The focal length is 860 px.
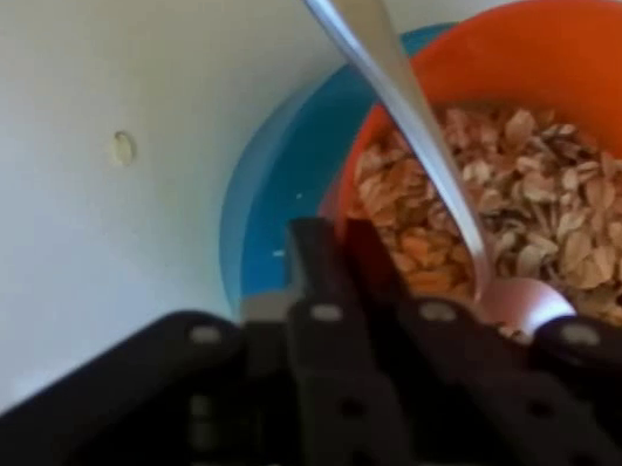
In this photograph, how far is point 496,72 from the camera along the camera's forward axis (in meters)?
0.208

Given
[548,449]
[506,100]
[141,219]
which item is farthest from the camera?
[141,219]

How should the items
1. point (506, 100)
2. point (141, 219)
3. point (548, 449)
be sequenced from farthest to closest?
1. point (141, 219)
2. point (506, 100)
3. point (548, 449)

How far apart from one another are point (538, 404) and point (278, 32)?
6.69 inches

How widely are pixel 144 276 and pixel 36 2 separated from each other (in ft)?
0.270

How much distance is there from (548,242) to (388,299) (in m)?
0.093

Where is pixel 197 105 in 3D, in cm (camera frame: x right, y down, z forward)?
(-3.3, -3.7, 24.3)

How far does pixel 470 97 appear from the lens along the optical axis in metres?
0.218

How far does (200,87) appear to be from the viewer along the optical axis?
9.57 inches

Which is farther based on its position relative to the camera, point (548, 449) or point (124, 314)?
point (124, 314)

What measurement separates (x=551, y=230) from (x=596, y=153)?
0.022m

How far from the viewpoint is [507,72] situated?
0.685ft

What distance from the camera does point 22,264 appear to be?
22.8 centimetres

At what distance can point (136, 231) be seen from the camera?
0.790 feet

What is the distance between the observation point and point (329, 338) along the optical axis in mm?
122

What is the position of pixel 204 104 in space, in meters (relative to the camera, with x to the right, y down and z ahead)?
(-0.031, -0.037, 0.244)

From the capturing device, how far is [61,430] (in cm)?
9.7

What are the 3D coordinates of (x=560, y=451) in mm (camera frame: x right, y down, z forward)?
(26, 23, 97)

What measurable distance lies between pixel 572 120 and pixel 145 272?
11.9cm

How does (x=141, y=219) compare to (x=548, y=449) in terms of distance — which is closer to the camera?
(x=548, y=449)

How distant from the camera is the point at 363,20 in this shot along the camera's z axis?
0.151m

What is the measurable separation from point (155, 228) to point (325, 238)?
9.6 cm
